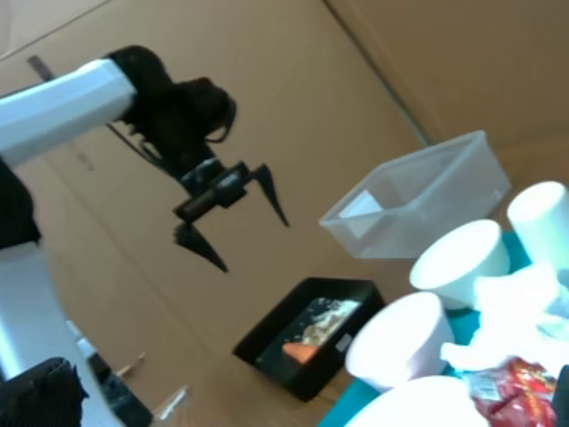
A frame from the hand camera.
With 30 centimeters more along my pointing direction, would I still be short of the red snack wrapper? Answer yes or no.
no
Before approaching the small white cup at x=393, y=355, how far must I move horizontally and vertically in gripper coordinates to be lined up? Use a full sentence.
In the tool frame, pointing the fingers straight at the small white cup at x=393, y=355 calls for a shift of 7.5 centimeters right and 29.0 centimeters down.
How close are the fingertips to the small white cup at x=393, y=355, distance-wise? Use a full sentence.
The distance from the fingertips to the small white cup at x=393, y=355 is 44.9 centimeters.
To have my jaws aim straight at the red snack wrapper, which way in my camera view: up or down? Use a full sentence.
In the wrist camera frame, the gripper points at the red snack wrapper by going down.
